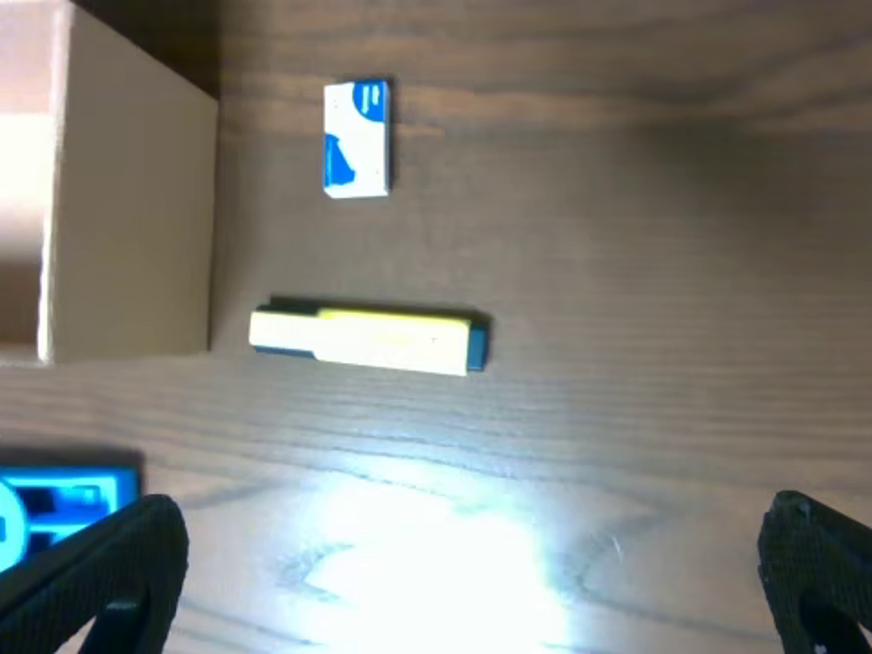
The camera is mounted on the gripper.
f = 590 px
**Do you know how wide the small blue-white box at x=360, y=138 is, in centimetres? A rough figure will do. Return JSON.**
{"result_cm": 3}

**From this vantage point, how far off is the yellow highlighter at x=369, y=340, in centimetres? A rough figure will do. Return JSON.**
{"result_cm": 28}

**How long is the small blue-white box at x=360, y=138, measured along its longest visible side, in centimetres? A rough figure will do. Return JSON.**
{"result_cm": 6}

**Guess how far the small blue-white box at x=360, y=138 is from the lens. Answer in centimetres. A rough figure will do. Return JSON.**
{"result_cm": 28}

